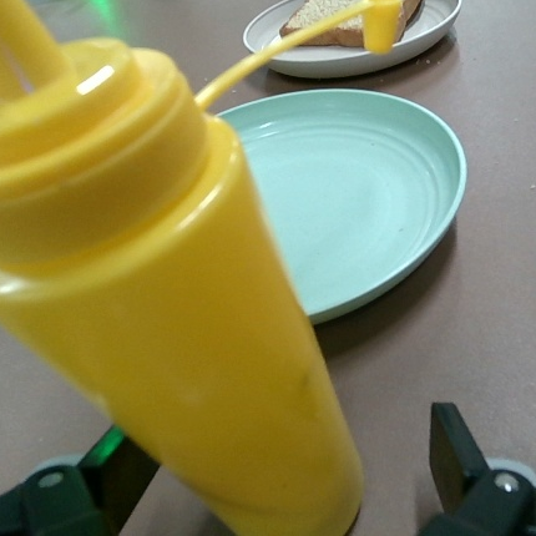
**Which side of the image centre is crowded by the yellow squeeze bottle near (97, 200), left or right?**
left

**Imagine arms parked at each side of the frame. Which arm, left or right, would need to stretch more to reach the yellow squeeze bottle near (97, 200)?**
right

